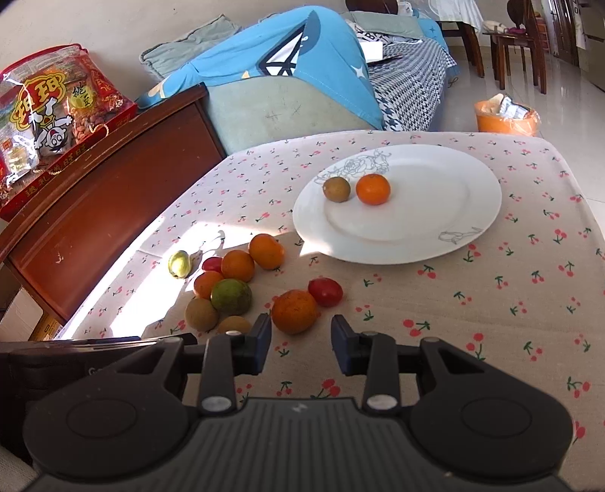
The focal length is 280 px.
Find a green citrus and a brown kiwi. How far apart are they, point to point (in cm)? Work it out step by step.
Green citrus: pixel (231, 296), depth ≈ 21.3 cm
Brown kiwi: pixel (337, 188), depth ≈ 27.4 cm
Difference in the image plane ≈ 13.4 cm
Depth difference = 27.4 - 21.3 = 6.1 cm
Total distance = √(difference in the image plane² + depth difference²) = √(13.4² + 6.1²) = 14.7 cm
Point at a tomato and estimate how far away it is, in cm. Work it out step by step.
Position in the image: (325, 291)
Edges: (316, 278), (337, 305)
Apparent size = √((337 - 316)² + (305 - 278)²) = 34 px
Actual size ≈ 2.4 cm
Distance from the camera = focal length · actual size / apparent size = 280 · 2.4 / 34 = 19.8 cm
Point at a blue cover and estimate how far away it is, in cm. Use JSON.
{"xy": [287, 68], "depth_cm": 37.2}
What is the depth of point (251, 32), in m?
0.35
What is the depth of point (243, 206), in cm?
36.2
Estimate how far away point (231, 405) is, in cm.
5.6
